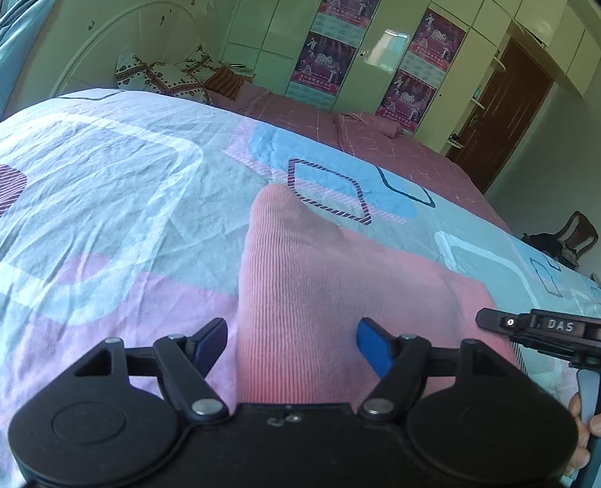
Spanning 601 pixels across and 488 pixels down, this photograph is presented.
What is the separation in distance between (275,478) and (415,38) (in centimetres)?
253.0

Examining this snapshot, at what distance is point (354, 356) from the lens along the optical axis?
13.1 centimetres

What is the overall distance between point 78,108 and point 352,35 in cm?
215.5

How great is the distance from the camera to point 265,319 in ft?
0.433

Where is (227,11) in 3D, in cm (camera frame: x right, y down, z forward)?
(-50.7, -167.5, 153.3)

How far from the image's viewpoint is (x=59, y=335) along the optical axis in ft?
0.373

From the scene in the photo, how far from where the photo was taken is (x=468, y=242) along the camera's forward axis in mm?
414

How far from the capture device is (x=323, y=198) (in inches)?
13.00

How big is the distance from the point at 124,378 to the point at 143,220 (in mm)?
166

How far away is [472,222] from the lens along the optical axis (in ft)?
1.604

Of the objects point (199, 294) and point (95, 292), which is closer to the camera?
point (95, 292)

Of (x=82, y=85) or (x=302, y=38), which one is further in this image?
(x=302, y=38)

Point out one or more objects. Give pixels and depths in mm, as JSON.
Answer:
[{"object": "pink garment", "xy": [332, 302], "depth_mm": 155}, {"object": "patterned bedsheet", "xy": [105, 208], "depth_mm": 191}]

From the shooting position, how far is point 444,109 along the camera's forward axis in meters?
2.104

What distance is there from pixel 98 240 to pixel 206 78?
1326 millimetres

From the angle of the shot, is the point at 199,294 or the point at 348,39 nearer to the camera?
the point at 199,294

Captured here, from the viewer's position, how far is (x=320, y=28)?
1.740m

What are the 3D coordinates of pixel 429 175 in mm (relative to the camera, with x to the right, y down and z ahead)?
(664, -357, 1359)
